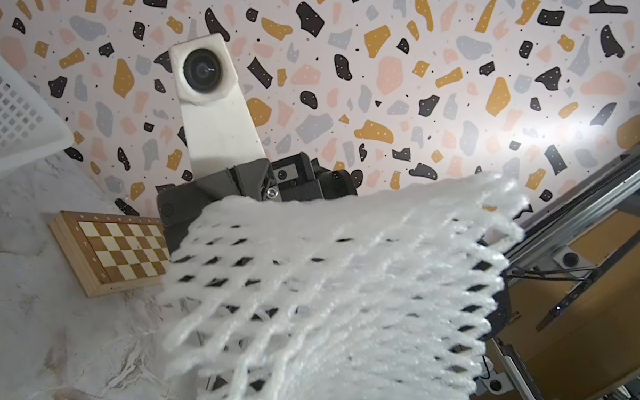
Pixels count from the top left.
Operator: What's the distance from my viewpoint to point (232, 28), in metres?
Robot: 0.656 m
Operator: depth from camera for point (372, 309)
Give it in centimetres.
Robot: 9.9 cm
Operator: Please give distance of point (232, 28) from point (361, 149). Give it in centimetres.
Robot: 32.0 cm
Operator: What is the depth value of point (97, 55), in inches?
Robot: 24.8 in
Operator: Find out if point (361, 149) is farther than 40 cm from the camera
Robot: yes
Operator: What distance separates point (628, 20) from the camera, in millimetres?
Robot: 734 mm
